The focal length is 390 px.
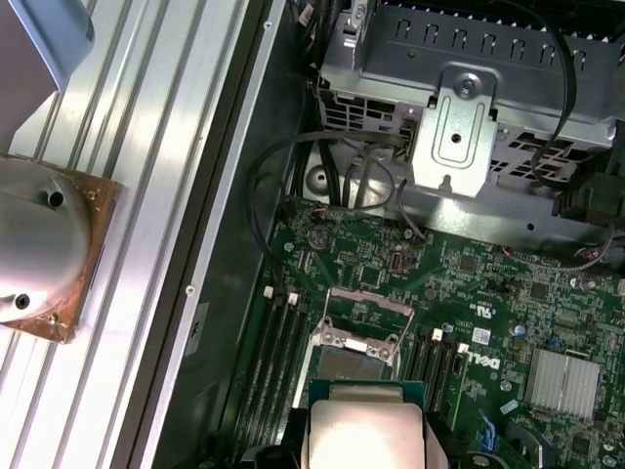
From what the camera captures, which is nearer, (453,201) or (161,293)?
(161,293)

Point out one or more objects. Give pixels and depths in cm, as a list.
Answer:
- metal drive cage [459, 59]: 25.5 cm
- cpu [363, 432]: 14.5 cm

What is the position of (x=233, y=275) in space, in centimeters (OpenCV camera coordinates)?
(-5.3, 2.5, 26.2)

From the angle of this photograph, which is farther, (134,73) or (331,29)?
(134,73)

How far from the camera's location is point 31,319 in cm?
35.1

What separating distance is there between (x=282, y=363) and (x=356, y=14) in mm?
253

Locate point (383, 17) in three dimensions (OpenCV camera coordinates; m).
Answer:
(0.048, -0.152, 0.265)

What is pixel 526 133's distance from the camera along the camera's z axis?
254mm

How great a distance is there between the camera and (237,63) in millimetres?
194

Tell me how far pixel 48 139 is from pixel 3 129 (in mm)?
157

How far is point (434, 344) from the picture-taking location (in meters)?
0.30

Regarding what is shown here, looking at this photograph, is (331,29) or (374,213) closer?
(331,29)

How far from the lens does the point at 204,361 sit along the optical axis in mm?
250

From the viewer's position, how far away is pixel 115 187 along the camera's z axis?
1.206ft

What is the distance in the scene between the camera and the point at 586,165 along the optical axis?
26.2 cm

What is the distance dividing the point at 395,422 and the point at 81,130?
40.1 centimetres

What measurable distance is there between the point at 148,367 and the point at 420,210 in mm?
247

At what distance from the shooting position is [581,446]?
11.44 inches
